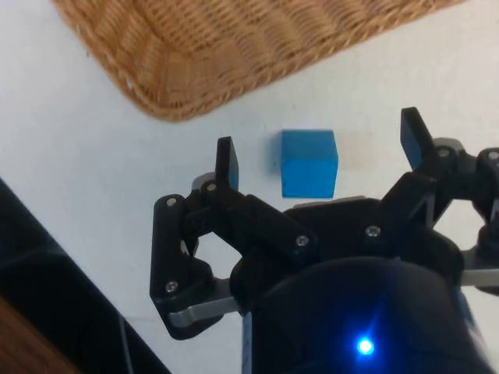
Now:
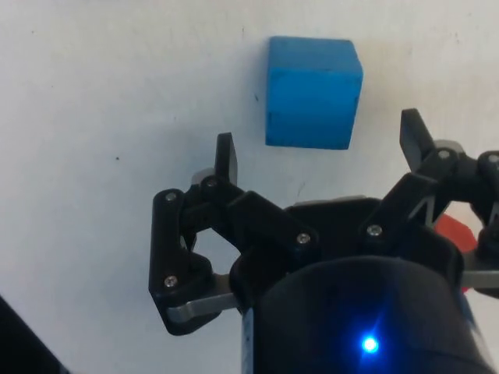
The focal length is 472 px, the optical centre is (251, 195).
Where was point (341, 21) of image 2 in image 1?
[326, 120]
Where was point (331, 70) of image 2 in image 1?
[319, 158]
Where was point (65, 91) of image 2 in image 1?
[152, 162]
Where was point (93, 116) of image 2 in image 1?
[169, 175]
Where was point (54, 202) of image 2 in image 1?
[139, 227]
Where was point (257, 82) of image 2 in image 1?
[274, 154]
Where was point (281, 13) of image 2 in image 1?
[288, 117]
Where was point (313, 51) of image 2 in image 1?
[309, 141]
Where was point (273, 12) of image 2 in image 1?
[284, 116]
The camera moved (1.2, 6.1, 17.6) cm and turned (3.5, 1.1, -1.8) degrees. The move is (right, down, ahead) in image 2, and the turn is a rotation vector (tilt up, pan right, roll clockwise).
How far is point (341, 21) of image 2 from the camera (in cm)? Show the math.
Match in image 1: (326, 120)
Lens distortion: small
With the camera's turn undone = (326, 120) rotated by (-3.5, -1.1, 1.8) degrees = (318, 152)
Shift in y = 152 - 21 = 131 px
Pixels from centre = 152 - 195 = -43 px
Depth = (focal length * move down - pixels from centre * move ahead) / shift = (472 * 6.1 - (-43) * 17.6) / 131 = (2879.2 - (-756.8)) / 131 = 3636 / 131 = 27.8 cm
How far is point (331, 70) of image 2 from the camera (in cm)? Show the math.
Match in image 1: (319, 158)
Lens distortion: small
With the camera's turn undone = (319, 158) rotated by (-3.5, -1.1, 1.8) degrees = (310, 189)
Shift in y = 189 - 70 = 119 px
Pixels from centre = 189 - 195 = -6 px
Depth = (focal length * move down - pixels from centre * move ahead) / shift = (472 * 6.1 - (-6) * 17.6) / 119 = (2879.2 - (-105.6)) / 119 = 2984.8 / 119 = 25.1 cm
